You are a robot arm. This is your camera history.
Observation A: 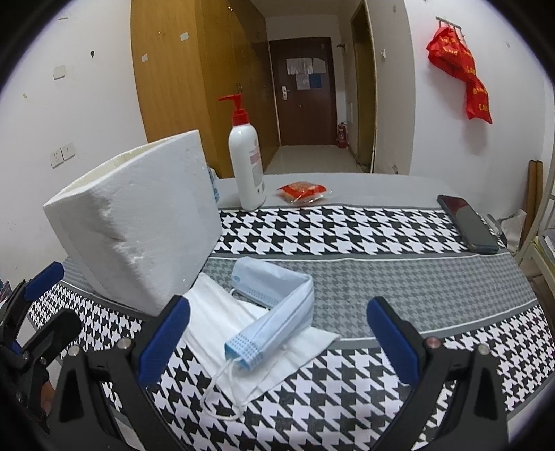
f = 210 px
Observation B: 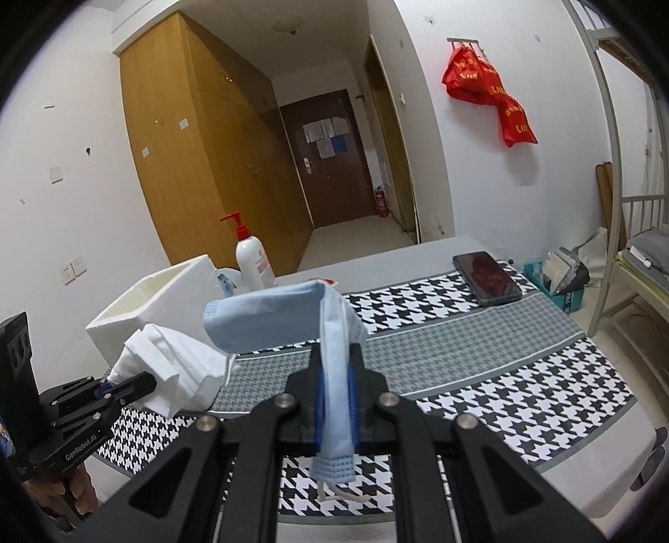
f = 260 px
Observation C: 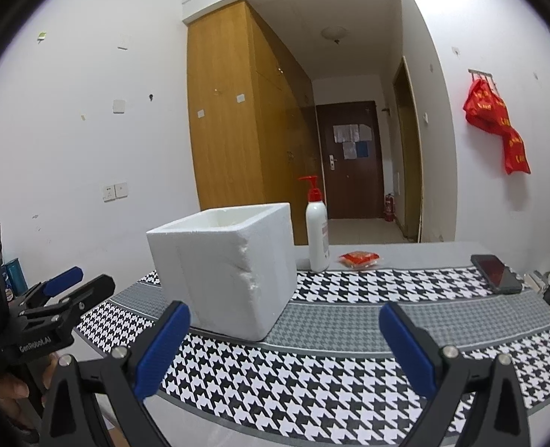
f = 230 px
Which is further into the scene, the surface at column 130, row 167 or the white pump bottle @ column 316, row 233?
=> The surface at column 130, row 167.
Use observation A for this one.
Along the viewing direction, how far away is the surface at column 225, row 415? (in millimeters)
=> 122 mm.
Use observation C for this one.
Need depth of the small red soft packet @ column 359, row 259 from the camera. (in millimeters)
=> 455 mm.
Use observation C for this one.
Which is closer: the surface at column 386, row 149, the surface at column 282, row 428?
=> The surface at column 282, row 428.
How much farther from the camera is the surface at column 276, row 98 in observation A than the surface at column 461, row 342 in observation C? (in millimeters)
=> 2943 mm.
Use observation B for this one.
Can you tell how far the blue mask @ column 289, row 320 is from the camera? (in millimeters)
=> 133 mm.
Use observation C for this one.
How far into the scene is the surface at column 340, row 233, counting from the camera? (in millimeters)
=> 3143 mm.
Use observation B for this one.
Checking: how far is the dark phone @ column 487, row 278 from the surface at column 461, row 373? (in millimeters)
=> 196 mm.
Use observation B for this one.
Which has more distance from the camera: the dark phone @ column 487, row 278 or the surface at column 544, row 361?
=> The dark phone @ column 487, row 278.
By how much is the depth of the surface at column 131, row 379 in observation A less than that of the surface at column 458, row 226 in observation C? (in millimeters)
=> 1015 mm.
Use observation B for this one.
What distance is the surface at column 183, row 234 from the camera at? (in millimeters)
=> 1474 mm.
